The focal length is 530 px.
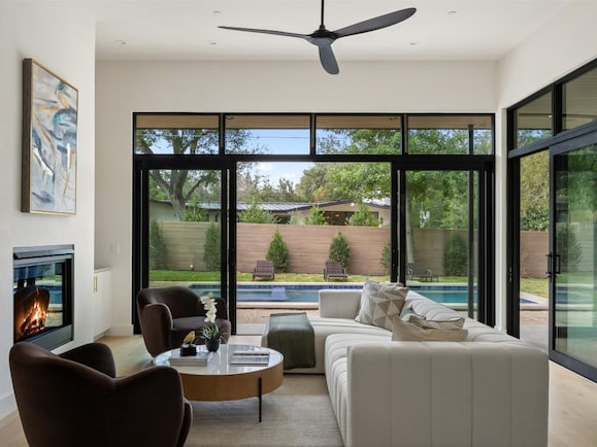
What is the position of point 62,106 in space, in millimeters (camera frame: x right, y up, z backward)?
(-1960, 972, -4346)

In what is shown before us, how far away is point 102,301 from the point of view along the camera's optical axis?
6.06 m

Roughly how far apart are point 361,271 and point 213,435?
346 inches

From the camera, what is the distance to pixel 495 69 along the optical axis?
651 centimetres

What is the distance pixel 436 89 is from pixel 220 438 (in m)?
4.96

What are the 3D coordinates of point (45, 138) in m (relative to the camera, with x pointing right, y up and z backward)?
(-1.95, 0.66, -4.05)

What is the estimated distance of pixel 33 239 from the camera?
3.92m

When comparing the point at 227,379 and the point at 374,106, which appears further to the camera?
the point at 374,106

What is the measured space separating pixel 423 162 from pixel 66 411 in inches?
205

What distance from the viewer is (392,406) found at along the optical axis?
2.68 meters

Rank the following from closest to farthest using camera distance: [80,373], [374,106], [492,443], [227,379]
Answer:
[80,373] → [492,443] → [227,379] → [374,106]

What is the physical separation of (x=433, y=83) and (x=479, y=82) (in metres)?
0.58

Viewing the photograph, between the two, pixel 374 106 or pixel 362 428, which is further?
pixel 374 106

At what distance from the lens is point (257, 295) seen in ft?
37.7

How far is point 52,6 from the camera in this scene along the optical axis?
4.26 metres

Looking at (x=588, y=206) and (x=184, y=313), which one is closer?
(x=588, y=206)

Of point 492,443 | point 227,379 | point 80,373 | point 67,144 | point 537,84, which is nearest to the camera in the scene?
point 80,373

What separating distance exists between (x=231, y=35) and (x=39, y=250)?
9.77ft

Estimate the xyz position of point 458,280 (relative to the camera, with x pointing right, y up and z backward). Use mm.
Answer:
(2014, -721, -6635)

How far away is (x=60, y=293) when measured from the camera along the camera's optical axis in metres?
4.48

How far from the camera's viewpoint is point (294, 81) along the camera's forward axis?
6.45 meters

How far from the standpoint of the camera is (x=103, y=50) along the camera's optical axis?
6070 millimetres

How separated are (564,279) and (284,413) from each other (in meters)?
3.10
